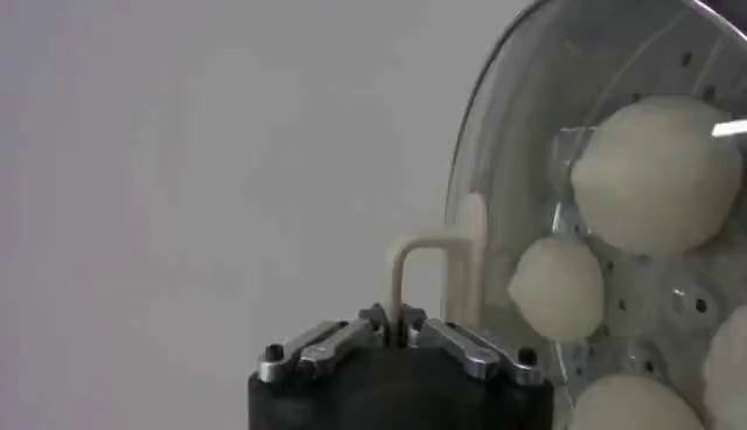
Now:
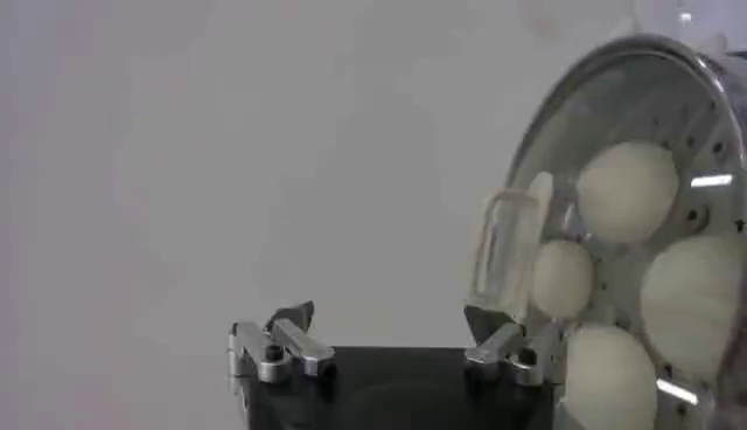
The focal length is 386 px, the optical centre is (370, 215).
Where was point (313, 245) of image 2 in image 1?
[252, 263]
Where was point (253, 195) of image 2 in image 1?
[164, 215]
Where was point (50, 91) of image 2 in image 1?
out of view
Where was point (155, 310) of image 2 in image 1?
[79, 371]
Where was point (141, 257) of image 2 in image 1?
[44, 314]
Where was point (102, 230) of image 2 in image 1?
out of view
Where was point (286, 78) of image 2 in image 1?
[171, 57]
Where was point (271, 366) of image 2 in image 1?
on the gripper
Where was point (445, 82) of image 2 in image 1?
[380, 25]
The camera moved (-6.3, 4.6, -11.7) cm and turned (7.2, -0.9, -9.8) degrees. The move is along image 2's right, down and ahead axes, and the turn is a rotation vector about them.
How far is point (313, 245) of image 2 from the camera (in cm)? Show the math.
Same point in image 1: (252, 263)
Lens distortion: small
Without the rotation = (252, 263) rotated by (-7.2, 0.9, 9.8) degrees = (246, 292)
Parallax in x = 246 − 313 = -67 px
Pixels from centre = 246 − 370 = -124 px
Depth = (focal length × move right − pixels from centre × move ahead) ÷ parallax = (386 × (-6.3) − (-124) × (-11.7)) ÷ (-67) = (-2431.8 − 1450.8) ÷ (-67) = -3882.6 ÷ (-67) = 57.9 cm
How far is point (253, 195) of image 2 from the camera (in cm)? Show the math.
Same point in image 1: (164, 215)
Lens distortion: small
Without the rotation = (164, 215) rotated by (-7.2, 0.9, 9.8) degrees = (170, 229)
Parallax in x = 170 − 253 = -83 px
Pixels from centre = 170 − 370 = -200 px
Depth = (focal length × move right − pixels from centre × move ahead) ÷ parallax = (386 × (-6.3) − (-200) × (-11.7)) ÷ (-83) = (-2431.8 − 2340) ÷ (-83) = -4771.8 ÷ (-83) = 57.5 cm
